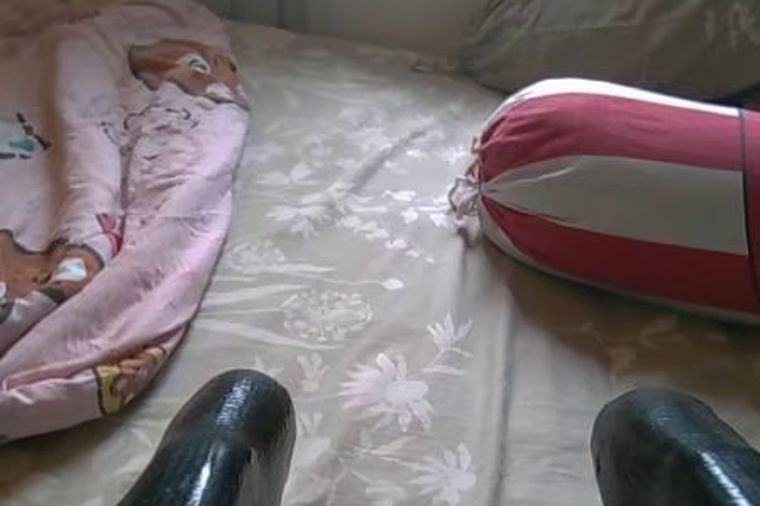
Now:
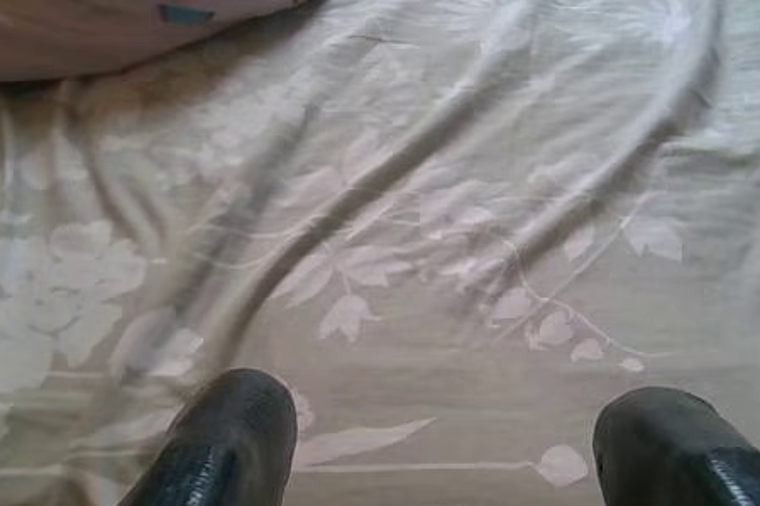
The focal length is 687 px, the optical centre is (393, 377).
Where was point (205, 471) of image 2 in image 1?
on the gripper
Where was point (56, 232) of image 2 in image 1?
out of view
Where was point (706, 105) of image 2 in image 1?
out of view
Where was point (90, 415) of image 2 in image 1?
out of view
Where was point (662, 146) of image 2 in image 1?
out of view
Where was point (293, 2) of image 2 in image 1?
[100, 415]
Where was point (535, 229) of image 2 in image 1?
out of view
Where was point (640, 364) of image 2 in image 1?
out of view
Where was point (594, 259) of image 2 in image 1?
out of view
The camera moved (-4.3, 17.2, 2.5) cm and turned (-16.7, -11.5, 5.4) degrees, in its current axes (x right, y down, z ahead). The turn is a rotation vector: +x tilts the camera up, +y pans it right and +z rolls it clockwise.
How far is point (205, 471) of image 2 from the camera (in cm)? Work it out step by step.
In image 1: it moves with the camera, so can't triangulate
Depth by eye ≈ 6.9 cm
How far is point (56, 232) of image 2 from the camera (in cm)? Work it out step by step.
In image 1: out of view, so can't triangulate
Depth by eye ≈ 41.3 cm
